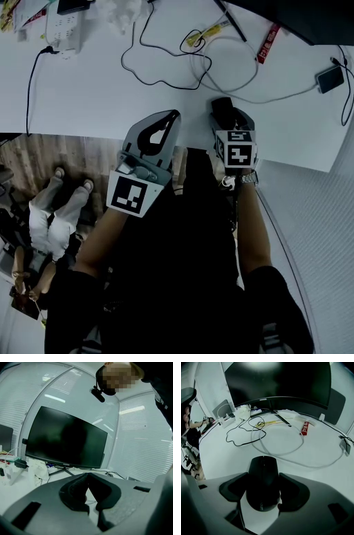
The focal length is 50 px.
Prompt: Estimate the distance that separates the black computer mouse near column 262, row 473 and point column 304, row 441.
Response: 0.166 meters.

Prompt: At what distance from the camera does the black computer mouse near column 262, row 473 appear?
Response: 0.094 meters.

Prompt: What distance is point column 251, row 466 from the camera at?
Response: 0.108 meters.

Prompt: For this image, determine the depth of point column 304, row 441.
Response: 0.155 meters.

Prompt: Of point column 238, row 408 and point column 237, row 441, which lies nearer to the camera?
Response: Point column 237, row 441.

